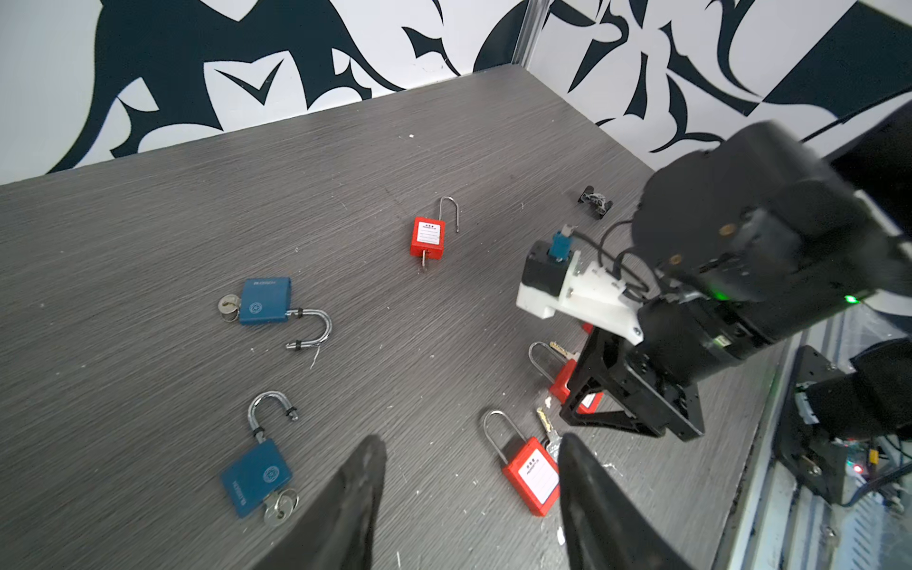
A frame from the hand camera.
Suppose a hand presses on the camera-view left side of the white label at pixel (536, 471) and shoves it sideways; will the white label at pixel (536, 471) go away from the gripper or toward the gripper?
Away from the gripper
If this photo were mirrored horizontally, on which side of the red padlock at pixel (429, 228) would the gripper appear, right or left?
Left
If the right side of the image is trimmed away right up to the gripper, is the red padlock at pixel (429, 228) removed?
No
